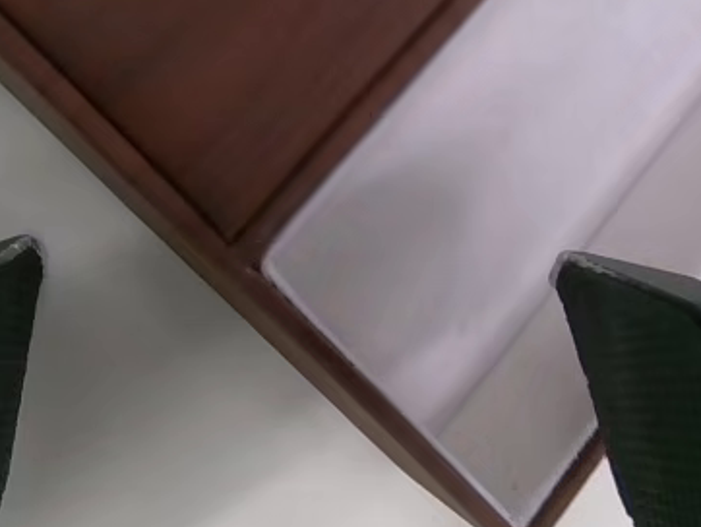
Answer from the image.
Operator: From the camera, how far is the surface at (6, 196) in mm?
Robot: 95 millimeters.
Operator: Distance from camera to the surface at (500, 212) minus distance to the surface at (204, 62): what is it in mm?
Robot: 52 millimeters.
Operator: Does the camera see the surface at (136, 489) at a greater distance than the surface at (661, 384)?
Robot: Yes.
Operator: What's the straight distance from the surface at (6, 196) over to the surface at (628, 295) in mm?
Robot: 77 millimeters.
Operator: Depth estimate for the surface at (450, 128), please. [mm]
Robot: 125 millimeters.
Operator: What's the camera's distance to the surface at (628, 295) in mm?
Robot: 91 millimeters.
